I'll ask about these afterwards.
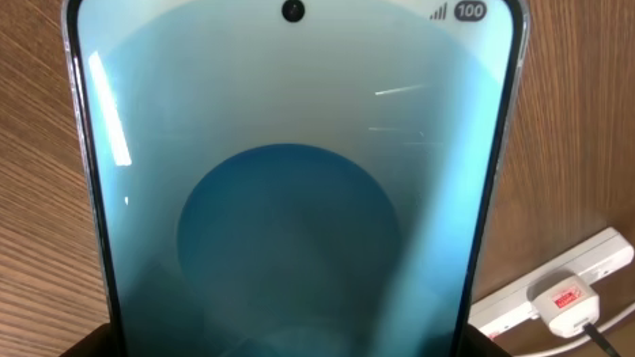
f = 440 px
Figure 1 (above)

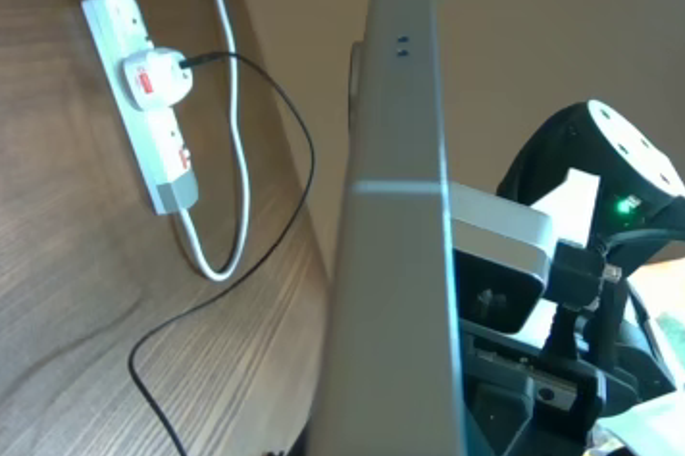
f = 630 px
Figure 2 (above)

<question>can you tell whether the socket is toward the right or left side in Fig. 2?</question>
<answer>left</answer>
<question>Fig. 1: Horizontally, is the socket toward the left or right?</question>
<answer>right</answer>
